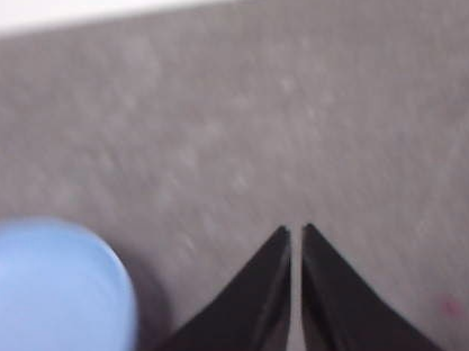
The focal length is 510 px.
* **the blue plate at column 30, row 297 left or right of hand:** Left
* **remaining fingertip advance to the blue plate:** 13.3 centimeters
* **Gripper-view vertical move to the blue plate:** Down
